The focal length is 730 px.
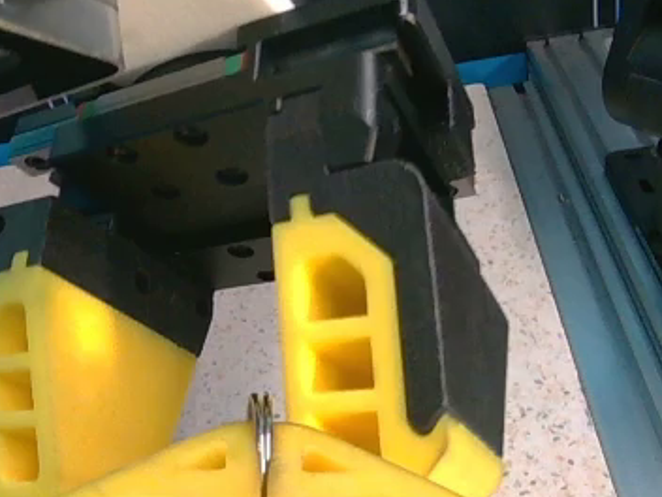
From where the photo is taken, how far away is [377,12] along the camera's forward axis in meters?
0.12

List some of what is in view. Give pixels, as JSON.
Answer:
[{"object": "thin wire keyring", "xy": [260, 432]}]

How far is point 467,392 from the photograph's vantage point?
0.371 feet

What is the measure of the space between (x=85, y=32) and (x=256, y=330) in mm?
355

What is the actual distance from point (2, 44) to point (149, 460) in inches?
2.19

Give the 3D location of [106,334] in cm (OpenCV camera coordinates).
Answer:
(-4.5, 1.7, 14.5)

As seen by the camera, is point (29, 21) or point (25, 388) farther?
point (25, 388)

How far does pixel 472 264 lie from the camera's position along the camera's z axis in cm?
12.8

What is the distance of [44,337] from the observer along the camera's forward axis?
13.2cm

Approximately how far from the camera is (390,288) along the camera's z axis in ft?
0.35

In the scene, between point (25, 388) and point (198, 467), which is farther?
point (25, 388)

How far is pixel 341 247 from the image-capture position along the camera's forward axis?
0.365ft

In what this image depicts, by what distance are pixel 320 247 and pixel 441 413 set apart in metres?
0.03

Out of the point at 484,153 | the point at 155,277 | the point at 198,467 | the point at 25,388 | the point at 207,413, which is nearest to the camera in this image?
the point at 198,467

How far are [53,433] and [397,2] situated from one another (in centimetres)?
9.7

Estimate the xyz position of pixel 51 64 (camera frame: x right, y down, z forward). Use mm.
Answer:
(-40, -26, 100)

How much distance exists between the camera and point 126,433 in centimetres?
14.6

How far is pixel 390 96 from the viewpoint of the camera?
12.1 cm
